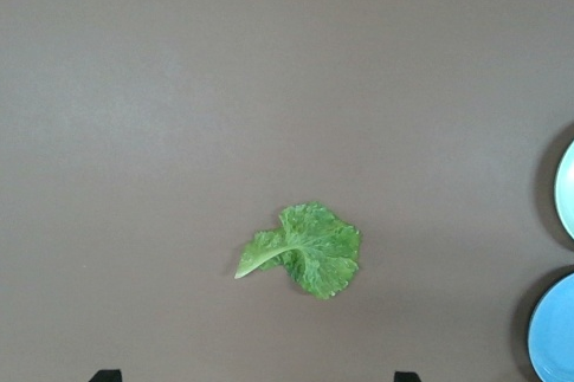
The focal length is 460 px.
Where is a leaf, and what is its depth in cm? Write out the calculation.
Pixel: (313, 244)
Edge pixels: (255, 235), (356, 259)
Span in the image = sqrt((356 - 255)^2 + (259 - 235)^2) = 104 px
Physical span ≈ 14.2 cm
Distance from the camera = focal length * physical span / span in the image = 460 * 14.2 / 104 = 62.8 cm
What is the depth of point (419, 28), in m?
0.60
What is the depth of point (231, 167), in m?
0.61
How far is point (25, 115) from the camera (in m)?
0.59
